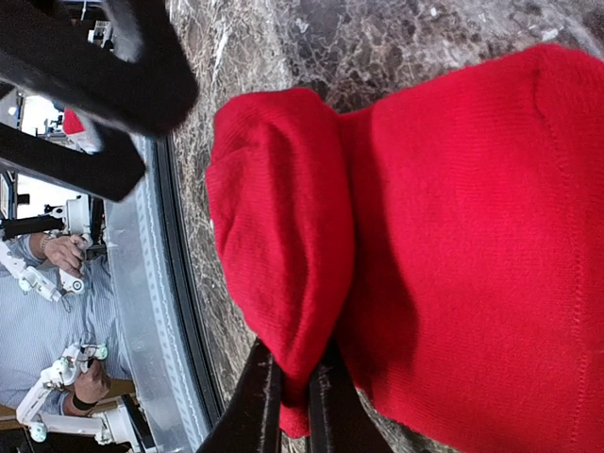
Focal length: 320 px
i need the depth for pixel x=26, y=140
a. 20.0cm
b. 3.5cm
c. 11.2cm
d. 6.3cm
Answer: d
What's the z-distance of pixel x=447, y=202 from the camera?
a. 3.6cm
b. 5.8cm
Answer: b
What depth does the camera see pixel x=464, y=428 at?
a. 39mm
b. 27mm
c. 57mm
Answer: c
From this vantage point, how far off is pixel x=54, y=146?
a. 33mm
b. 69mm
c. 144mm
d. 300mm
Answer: b
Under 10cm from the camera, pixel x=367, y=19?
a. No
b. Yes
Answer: b
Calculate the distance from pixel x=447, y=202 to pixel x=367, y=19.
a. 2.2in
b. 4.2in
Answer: a
